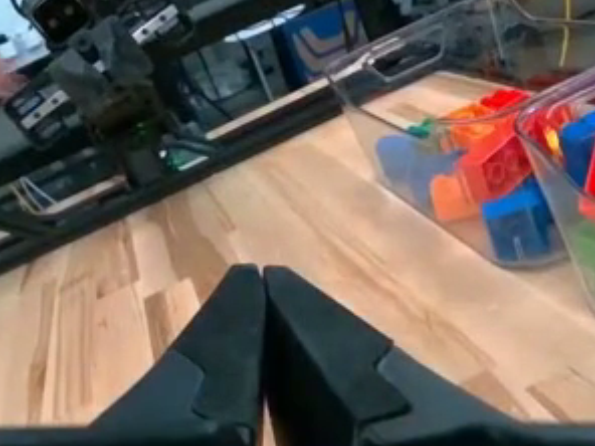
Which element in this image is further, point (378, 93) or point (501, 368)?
point (378, 93)

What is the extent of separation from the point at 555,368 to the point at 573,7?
3782mm

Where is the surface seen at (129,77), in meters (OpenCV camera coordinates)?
(-0.143, -0.124, 0.537)

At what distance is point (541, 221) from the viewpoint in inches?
16.08

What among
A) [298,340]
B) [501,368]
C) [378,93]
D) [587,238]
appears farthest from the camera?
[378,93]

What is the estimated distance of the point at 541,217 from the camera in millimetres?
408

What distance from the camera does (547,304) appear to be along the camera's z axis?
1.253 ft

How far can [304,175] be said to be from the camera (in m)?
0.665

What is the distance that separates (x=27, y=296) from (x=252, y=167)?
27.9 cm

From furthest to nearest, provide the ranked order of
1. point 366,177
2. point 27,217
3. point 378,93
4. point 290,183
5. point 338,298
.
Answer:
point 378,93 > point 27,217 > point 290,183 > point 366,177 > point 338,298

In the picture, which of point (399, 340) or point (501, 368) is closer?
point (501, 368)

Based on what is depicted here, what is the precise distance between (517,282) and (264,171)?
1.168ft

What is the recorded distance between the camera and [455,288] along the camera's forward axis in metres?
0.421

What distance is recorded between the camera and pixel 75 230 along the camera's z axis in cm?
73.8

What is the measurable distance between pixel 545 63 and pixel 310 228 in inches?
11.56

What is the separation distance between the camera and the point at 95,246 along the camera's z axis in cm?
70.1

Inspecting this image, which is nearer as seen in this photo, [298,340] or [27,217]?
[298,340]

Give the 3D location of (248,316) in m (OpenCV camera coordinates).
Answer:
(-0.007, 0.012, 0.085)

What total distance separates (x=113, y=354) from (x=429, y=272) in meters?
0.237

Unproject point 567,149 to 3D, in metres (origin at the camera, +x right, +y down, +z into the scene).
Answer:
(0.152, -0.043, 0.395)

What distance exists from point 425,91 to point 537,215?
37.4 cm

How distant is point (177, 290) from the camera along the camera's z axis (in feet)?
1.783

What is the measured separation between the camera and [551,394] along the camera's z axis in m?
0.328
